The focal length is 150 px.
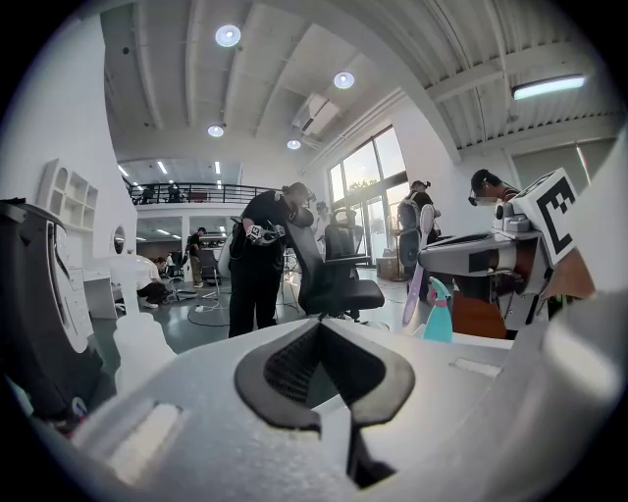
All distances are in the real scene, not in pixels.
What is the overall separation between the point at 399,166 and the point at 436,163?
112.6cm

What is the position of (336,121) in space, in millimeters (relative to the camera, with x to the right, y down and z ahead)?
(730, -4568, 4353)

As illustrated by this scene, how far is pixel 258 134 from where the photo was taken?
4851 mm

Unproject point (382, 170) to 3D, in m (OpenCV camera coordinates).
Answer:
(2.000, -2.344, 3.954)

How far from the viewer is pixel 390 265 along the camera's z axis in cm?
343.4

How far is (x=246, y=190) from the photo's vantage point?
5.25 meters

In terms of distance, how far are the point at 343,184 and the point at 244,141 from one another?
14.261ft

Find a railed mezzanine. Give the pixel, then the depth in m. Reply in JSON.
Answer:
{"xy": [187, 195], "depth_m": 4.320}

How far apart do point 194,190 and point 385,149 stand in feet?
22.05

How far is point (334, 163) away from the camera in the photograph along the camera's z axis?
17.769 feet

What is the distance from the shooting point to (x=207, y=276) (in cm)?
246.9

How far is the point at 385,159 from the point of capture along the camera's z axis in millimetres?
3822

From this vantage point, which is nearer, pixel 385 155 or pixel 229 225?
pixel 385 155

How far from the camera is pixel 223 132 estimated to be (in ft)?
11.49

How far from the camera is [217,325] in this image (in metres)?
1.44

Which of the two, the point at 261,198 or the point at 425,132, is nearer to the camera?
the point at 261,198

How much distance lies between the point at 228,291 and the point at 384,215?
4.53 meters

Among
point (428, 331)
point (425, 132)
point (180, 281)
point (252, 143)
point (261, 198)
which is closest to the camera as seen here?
point (428, 331)
